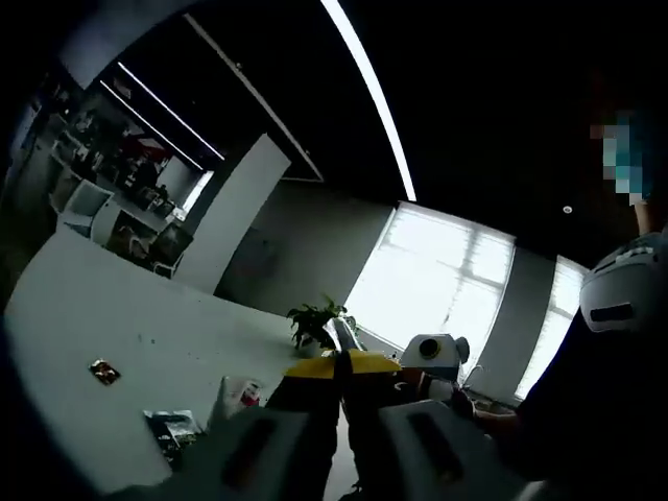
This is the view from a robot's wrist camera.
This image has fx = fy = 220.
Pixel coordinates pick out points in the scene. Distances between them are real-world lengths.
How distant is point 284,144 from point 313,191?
About 0.99 meters apart.
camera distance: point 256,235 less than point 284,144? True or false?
false
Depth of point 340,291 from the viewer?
2.80 meters, roughly.
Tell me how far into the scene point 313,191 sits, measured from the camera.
Around 3.77 meters.
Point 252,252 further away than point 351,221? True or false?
true
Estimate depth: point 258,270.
Depth: 3.48 meters.
